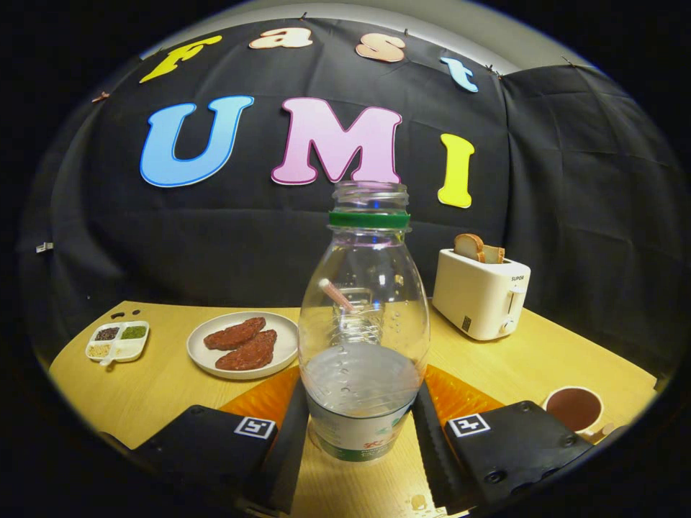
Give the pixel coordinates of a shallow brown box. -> No shallow brown box in view.
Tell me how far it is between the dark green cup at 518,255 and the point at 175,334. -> Not in the image.
which is nearer, the white plate at 242,344 or the point at 299,122 -> The white plate at 242,344.
I want to know how far the cream-coloured toaster at 481,293 is from the point at 286,283. -> 43.4 centimeters.
